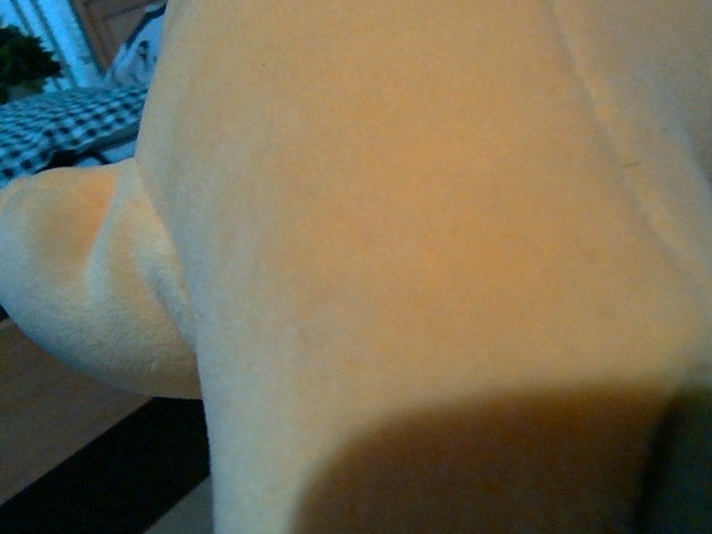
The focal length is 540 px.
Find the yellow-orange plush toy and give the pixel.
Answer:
(421, 257)

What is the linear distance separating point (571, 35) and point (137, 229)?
0.075 meters

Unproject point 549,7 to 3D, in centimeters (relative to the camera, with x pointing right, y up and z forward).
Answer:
(2.5, 3.3, 6.9)

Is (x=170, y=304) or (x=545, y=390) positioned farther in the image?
(x=170, y=304)

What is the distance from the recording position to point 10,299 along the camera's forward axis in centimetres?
10.3

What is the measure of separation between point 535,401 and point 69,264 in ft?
0.281

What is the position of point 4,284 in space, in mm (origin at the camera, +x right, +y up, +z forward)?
(-66, -3, 104)

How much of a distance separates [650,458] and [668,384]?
0.010 metres

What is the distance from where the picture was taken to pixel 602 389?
63 millimetres

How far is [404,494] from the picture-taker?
65 millimetres

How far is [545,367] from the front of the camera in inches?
2.51

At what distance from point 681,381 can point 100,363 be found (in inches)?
3.76

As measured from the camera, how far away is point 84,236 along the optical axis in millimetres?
104

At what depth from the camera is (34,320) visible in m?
0.102

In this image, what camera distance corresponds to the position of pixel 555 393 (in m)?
0.064

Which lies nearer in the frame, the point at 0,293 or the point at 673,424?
the point at 673,424

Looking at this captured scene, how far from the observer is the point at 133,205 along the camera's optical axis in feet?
0.322
